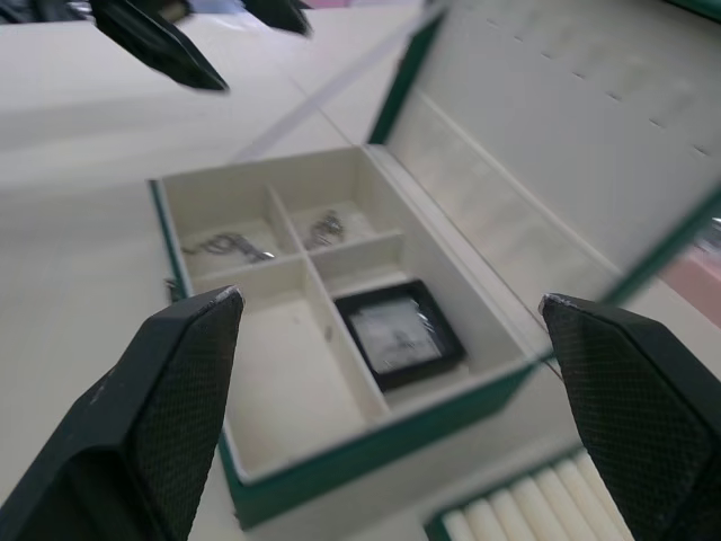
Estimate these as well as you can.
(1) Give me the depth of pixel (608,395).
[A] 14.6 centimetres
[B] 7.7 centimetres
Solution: B
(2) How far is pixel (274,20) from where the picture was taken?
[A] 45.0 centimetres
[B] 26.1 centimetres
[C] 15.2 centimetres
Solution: B
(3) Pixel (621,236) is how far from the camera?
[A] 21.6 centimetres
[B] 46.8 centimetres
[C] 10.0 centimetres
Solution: A
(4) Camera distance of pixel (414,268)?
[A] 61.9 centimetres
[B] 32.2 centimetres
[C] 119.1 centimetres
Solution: B
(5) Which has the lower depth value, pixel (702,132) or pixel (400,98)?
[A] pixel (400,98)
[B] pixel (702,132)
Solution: B
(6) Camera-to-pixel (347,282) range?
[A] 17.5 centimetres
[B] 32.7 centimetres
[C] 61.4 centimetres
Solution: B
